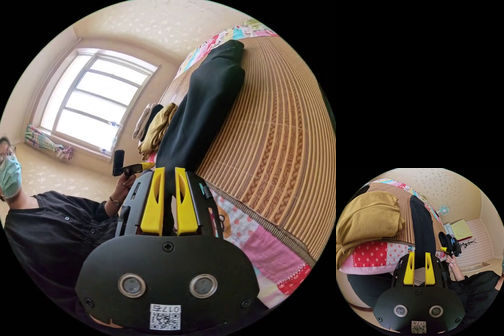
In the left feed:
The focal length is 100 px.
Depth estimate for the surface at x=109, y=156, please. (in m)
1.490 metres

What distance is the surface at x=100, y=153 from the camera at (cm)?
143.1 centimetres

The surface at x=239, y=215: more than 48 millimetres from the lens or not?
Yes

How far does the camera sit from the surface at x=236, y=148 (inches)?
6.0 inches

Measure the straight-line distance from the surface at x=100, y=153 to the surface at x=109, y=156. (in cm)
17.0 centimetres

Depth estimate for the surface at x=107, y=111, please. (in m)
1.304 metres

